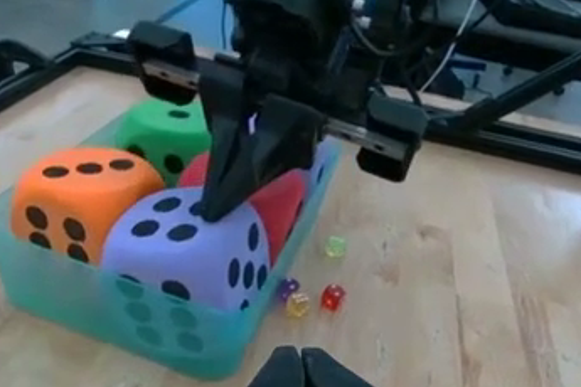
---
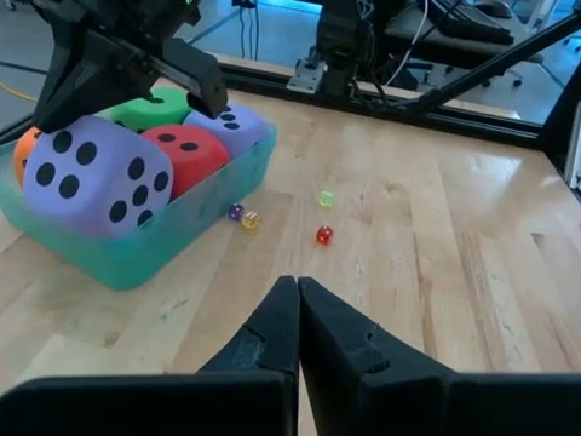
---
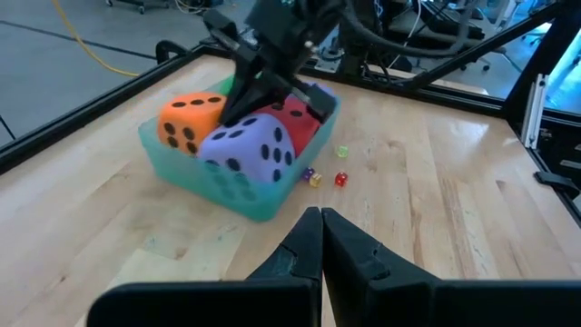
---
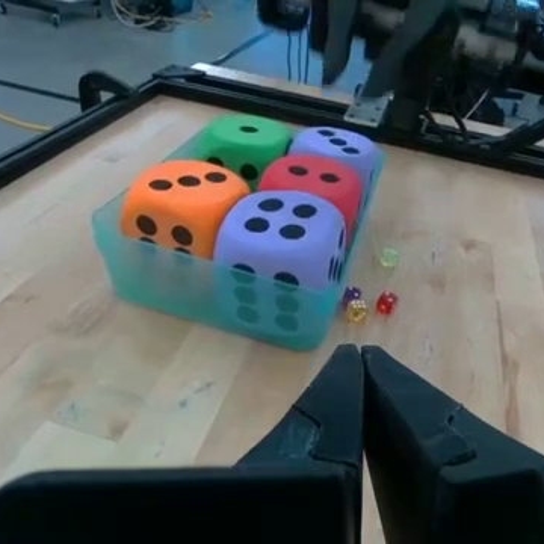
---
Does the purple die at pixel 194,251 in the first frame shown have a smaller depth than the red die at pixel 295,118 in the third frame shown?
yep
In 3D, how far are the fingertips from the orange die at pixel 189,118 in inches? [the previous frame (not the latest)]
10.4 inches
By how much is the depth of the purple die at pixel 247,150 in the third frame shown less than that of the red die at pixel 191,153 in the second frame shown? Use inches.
2.3 inches
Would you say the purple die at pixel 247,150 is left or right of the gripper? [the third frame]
left
